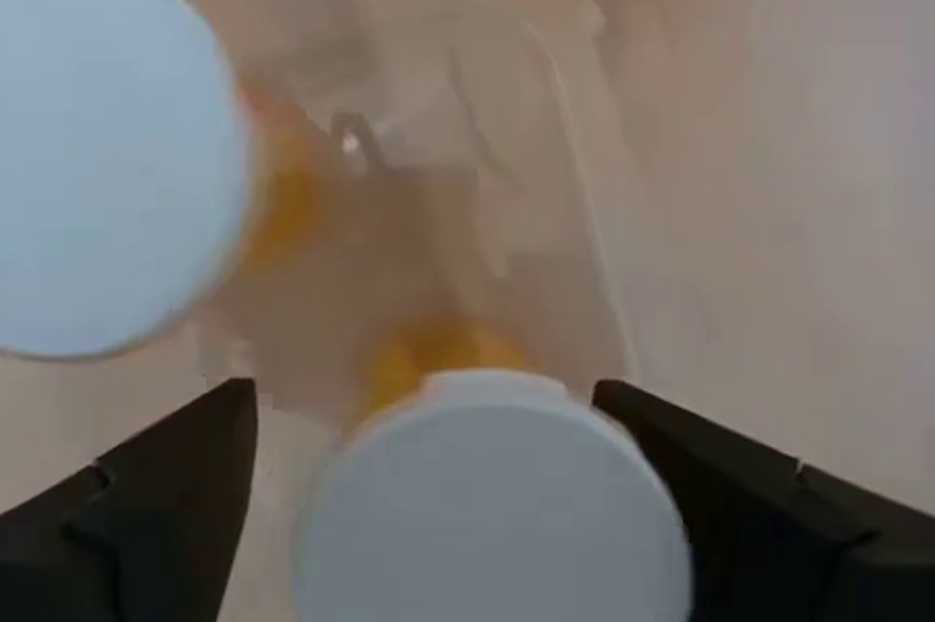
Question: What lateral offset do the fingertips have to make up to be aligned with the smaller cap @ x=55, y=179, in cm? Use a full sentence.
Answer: In the left-right direction, the smaller cap @ x=55, y=179 is displaced from the claw by 4.4 centimetres to the left.

